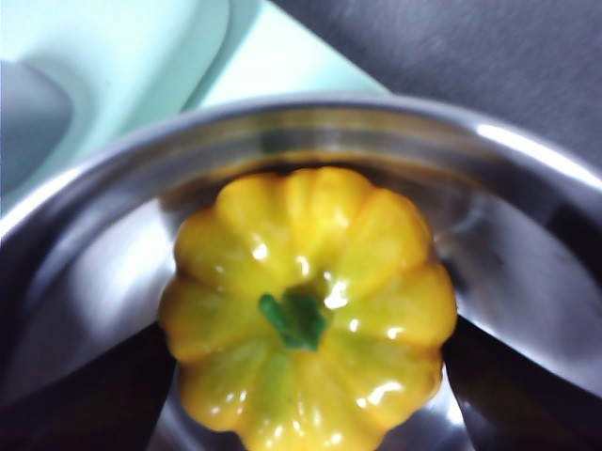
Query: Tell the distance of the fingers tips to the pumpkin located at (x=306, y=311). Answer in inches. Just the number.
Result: 1.5
